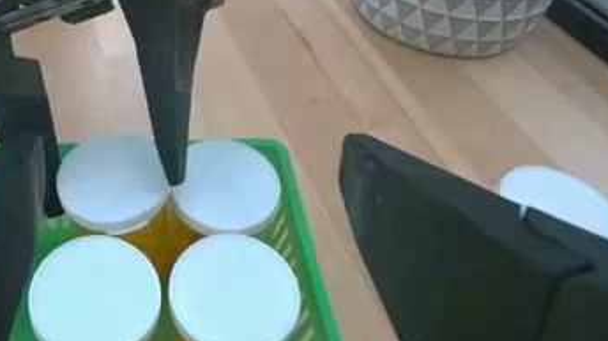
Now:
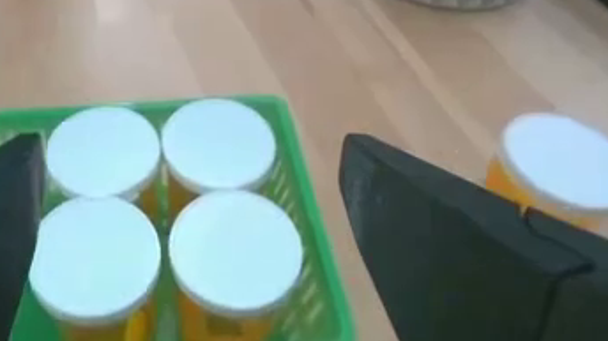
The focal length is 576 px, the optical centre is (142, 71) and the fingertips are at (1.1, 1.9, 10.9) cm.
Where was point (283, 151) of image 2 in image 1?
[284, 195]
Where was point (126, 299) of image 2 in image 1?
out of view
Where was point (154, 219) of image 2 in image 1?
[156, 263]
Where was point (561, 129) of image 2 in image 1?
[557, 182]
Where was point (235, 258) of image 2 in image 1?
[234, 303]
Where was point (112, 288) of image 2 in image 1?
[110, 330]
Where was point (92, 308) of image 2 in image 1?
out of view
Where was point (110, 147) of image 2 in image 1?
[114, 183]
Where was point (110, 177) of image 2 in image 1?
[113, 216]
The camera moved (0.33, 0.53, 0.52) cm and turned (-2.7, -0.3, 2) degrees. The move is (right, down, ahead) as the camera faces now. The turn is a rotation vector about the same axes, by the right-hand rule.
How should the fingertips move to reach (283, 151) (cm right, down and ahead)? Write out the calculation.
In image 1: (284, 195)
Lens distortion: small
Without the rotation = (284, 195) rotated by (2.7, 0.3, -2) degrees = (290, 162)
Disparity in y = 162 - 151 = 11 px
Pixels from centre = 162 - 71 = 91 px
Depth = (focal length * move down - pixels from centre * move ahead) / disparity = (576 * 0.53 - 91 * 0.52) / 11 = (305.28 - 47.32) / 11 = 257.96 / 11 = 23.5 cm
Right of the camera = (x - centre x) * depth / focal length = (283 - 142) * 23.5 / 576 = 5.8 cm
Down from the camera = (y - centre y) * depth / focal length = (151 - 71) * 23.5 / 576 = 3.3 cm
Offset = (right, down, depth) - fingertips = (5.8, 3.3, 23.5) - (1.1, 1.9, 10.9) = (4.7, 1.4, 12.6) cm
Between the fingers? no
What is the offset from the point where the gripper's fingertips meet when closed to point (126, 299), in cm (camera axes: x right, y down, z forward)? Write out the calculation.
In image 1: out of view, so can't triangulate
Depth: about 17.9 cm
Right of the camera = (x - centre x) * depth / focal length = (126 - 142) * 17.9 / 576 = -0.5 cm
Down from the camera = (y - centre y) * depth / focal length = (299 - 71) * 17.9 / 576 = 7.1 cm
Offset = (right, down, depth) - fingertips = (-0.5, 7.1, 17.9) - (1.1, 1.9, 10.9) = (-1.6, 5.2, 7.0) cm
Between the fingers? no
